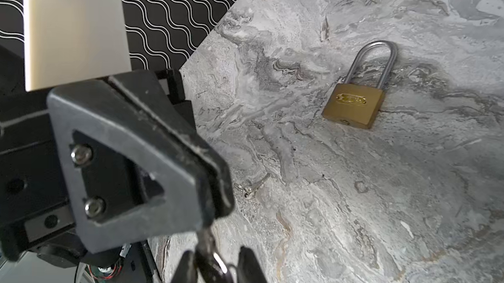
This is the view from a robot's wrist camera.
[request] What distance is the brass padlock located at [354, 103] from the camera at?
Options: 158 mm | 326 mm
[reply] 326 mm
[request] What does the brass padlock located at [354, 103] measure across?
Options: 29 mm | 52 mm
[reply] 52 mm
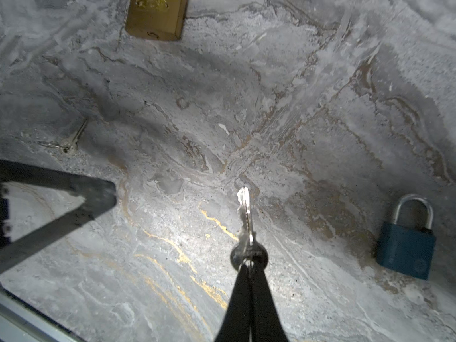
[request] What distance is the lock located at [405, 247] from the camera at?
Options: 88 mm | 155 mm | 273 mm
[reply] 155 mm
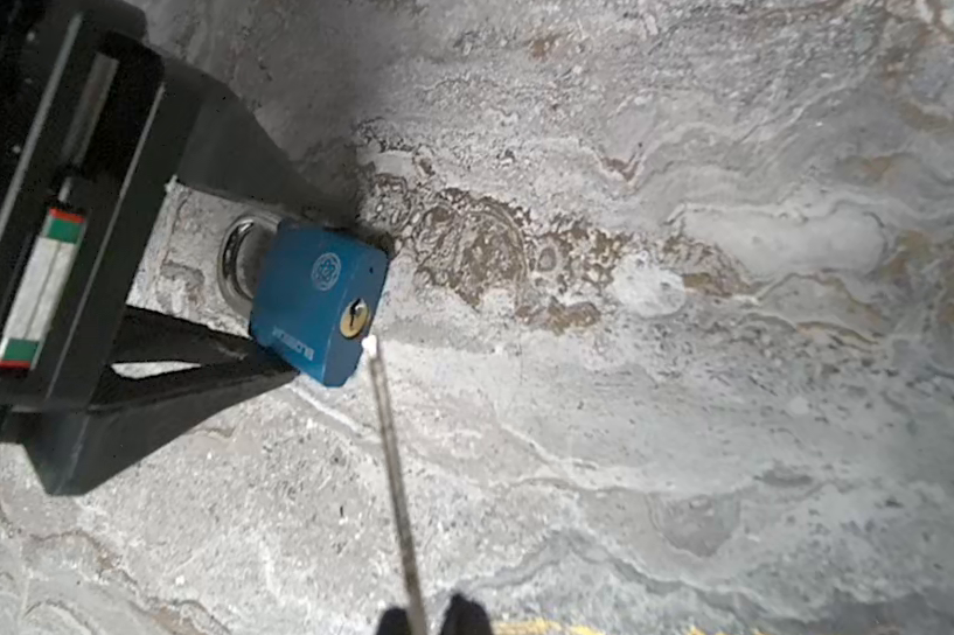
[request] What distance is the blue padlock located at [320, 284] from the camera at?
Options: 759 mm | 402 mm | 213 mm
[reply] 213 mm
